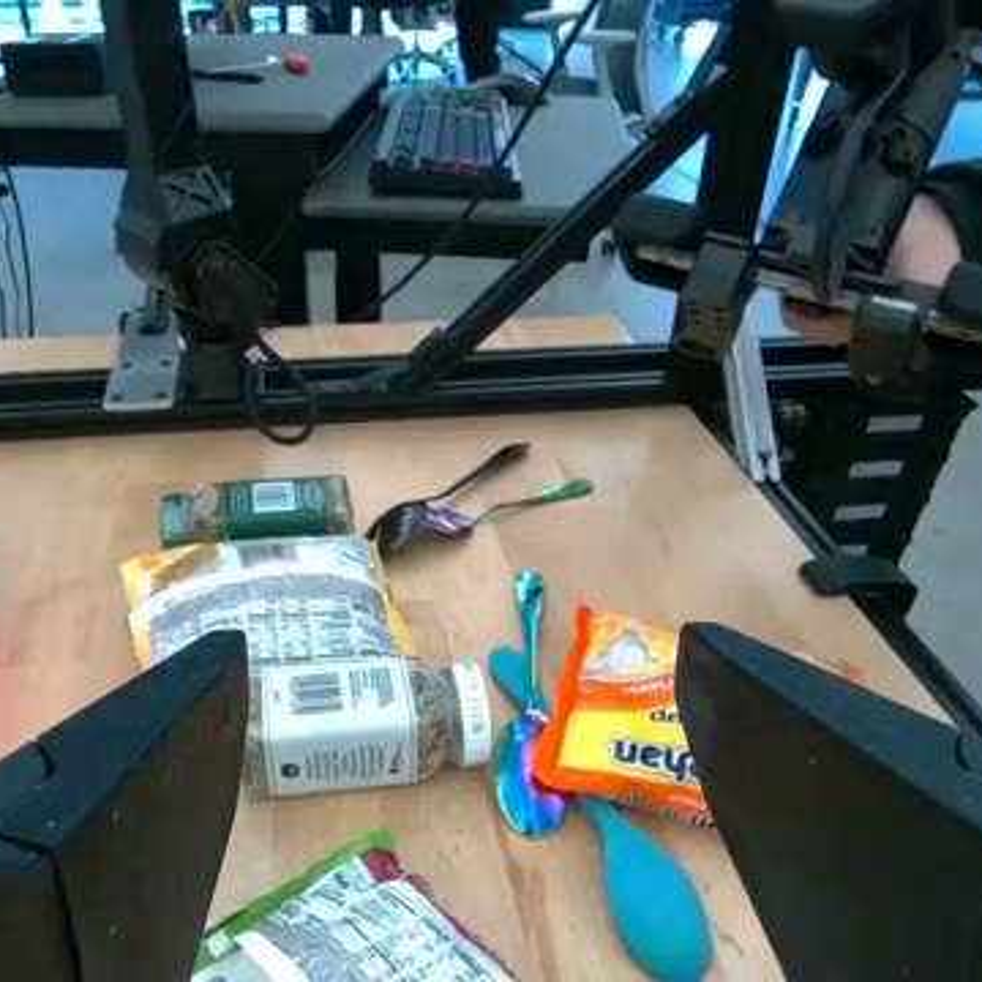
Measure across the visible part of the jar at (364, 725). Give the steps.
Real span: about 5.3 cm
Endpoints: (359, 661), (370, 786)
Apparent span = sqrt((370 - 359)^2 + (786 - 661)^2) = 125 px
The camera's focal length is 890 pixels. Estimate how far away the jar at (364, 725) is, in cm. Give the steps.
Distance from the camera = focal length * real span / apparent span = 890 * 5.3 / 125 = 37.7 cm
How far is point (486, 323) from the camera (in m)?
0.629
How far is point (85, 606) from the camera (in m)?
0.489
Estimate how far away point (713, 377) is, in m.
0.660
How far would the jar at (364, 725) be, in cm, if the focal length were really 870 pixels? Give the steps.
Distance from the camera = focal length * real span / apparent span = 870 * 5.3 / 125 = 36.9 cm
